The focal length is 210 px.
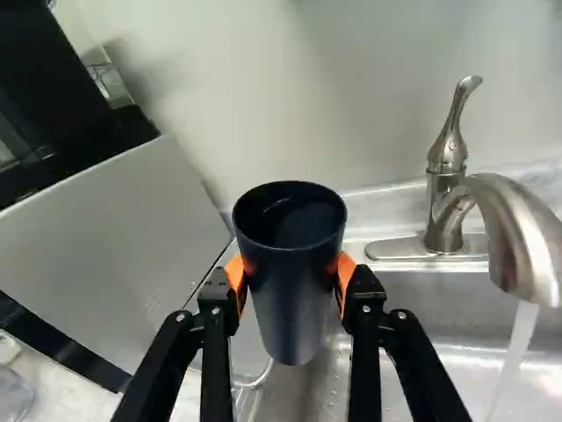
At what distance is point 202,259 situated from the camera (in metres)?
0.49

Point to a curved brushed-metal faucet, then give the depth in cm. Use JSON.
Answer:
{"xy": [519, 233], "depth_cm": 14.2}

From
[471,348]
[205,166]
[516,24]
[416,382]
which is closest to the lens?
[416,382]

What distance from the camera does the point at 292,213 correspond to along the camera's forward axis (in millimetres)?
178

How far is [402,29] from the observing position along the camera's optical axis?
0.30 metres

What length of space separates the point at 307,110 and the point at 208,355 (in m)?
0.42

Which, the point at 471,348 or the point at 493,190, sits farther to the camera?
the point at 471,348

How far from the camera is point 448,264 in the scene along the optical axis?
1.148 feet

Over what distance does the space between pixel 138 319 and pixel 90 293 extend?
0.09m

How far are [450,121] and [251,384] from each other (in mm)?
429

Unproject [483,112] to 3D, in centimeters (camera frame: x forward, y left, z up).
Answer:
(33.4, -31.7, 17.6)

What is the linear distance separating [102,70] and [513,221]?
23.58 inches

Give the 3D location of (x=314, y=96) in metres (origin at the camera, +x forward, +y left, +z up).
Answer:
(0.387, -0.048, 0.228)

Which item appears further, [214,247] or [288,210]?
[214,247]

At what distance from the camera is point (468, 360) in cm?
39.3

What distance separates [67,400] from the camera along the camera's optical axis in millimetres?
367

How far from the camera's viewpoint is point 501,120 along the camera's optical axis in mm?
334

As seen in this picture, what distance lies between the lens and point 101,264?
1.024 feet
